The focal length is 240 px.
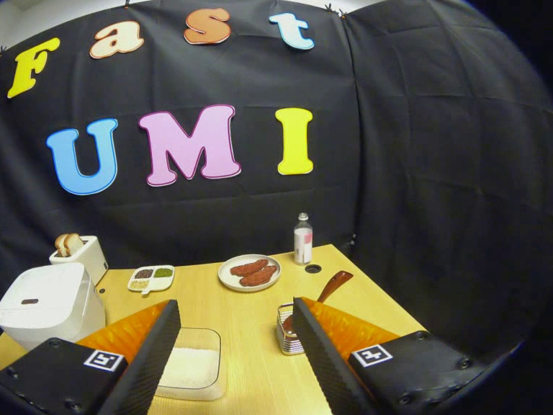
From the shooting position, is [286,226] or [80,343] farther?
[286,226]

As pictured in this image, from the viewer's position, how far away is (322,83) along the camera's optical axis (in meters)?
0.953

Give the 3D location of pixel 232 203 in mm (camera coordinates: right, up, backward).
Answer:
(-176, 18, -915)

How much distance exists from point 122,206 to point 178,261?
1.161 ft

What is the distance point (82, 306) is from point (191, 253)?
23.57 inches

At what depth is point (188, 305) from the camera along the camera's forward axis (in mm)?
576

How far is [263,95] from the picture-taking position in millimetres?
858

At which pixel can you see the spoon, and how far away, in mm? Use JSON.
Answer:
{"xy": [333, 284], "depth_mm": 428}

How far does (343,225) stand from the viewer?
118.4 centimetres

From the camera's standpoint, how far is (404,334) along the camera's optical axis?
0.418 metres

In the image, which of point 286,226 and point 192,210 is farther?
point 286,226

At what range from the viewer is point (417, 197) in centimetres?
86.0

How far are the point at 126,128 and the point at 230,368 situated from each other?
3.009ft

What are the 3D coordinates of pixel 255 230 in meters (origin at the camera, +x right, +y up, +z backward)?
(-0.086, -0.110, -0.984)

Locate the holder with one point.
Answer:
[288, 330]

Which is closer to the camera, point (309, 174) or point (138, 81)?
point (138, 81)

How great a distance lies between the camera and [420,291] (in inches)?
32.18

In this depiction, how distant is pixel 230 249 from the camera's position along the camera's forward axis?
0.960 m

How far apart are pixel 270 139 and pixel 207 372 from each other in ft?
2.970
